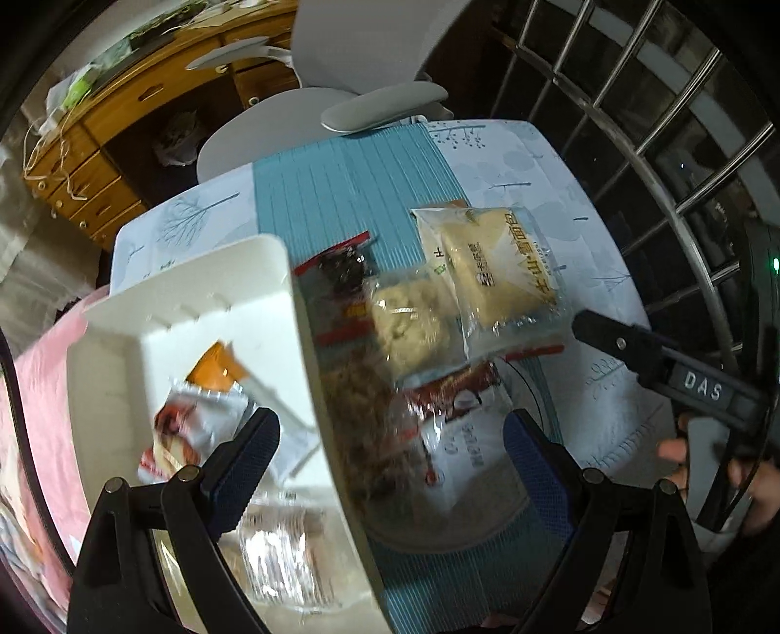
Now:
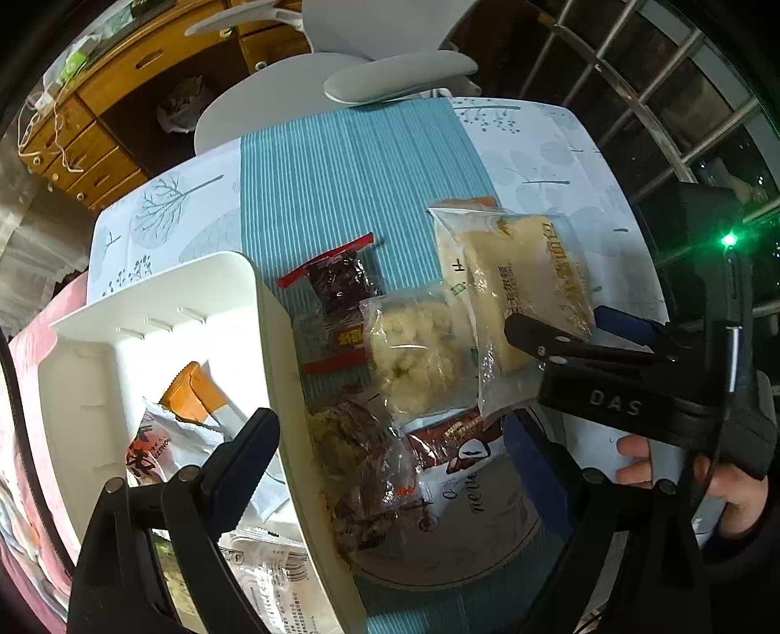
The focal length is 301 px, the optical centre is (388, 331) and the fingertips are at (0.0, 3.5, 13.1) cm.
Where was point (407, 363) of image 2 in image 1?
[403, 327]
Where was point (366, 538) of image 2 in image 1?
[378, 485]
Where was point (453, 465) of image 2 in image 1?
[450, 414]
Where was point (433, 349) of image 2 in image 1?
[423, 313]
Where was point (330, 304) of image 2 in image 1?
[338, 286]
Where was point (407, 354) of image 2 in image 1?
[402, 318]
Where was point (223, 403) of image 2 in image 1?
[246, 375]
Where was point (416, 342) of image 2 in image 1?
[409, 308]
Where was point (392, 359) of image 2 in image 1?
[390, 323]
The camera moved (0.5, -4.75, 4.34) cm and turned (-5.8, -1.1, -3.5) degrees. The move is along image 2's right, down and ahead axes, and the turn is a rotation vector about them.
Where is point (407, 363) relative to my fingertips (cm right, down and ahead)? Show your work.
Same point in image 1: (403, 327)
Lens distortion: small
Corrected for the turn = (403, 327) rotated by (5.8, 1.1, 3.5) degrees = (410, 297)
Parallax in y = 297 - 363 = -66 px
Pixels from centre = 297 - 331 = -34 px
Depth = (focal length * move down - pixels from centre * move ahead) / parallax = (301 * (-4.75) - (-34) * 4.34) / (-66) = (-1429.75 - (-147.56)) / (-66) = -1282.19 / (-66) = 19.4 cm
Right of the camera = (x - centre x) * depth / focal length = (407 - 388) * 19.4 / 301 = 1.2 cm
Down from the camera = (y - centre y) * depth / focal length = (363 - 331) * 19.4 / 301 = 2.1 cm
Offset = (right, down, depth) - fingertips = (1.2, 2.1, 19.4) - (0.0, 3.5, 13.1) = (1.2, -1.4, 6.3) cm
Between the fingers? no
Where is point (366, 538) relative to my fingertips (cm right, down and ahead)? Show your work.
Same point in image 1: (378, 485)
Lens distortion: too large to triangulate
Depth by eye ~ 16.4 cm
Right of the camera ~ -1.4 cm
Down from the camera ~ 13.7 cm
Offset = (right, down, depth) - fingertips = (-1.4, 13.7, 16.4) - (0.0, 3.5, 13.1) = (-1.4, 10.2, 3.3) cm
Between the fingers? no
